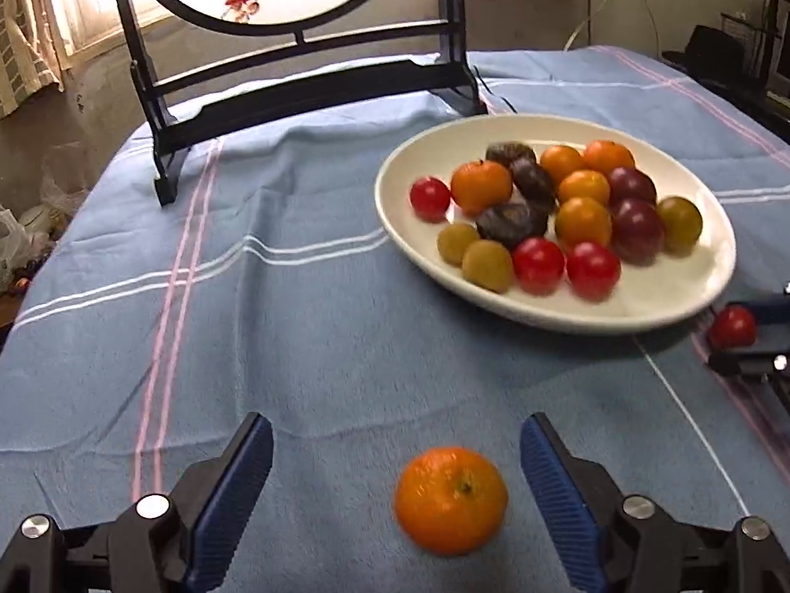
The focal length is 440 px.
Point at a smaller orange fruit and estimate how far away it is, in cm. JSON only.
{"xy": [592, 185], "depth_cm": 25.8}
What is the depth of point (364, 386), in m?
0.21
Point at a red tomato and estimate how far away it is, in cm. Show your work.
Position in the image: (541, 265)
Edges: (539, 237), (539, 295)
Span in the image = 295 - 237 = 58 px
True span: about 3.2 cm
Depth = focal length * true span / span in the image = 440 * 3.2 / 58 = 24.3 cm
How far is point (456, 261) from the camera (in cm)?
25.0
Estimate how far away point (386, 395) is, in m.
0.21
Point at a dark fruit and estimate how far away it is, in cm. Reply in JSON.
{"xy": [639, 233], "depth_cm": 23.2}
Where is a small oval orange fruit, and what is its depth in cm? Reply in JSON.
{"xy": [450, 499], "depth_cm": 14.2}
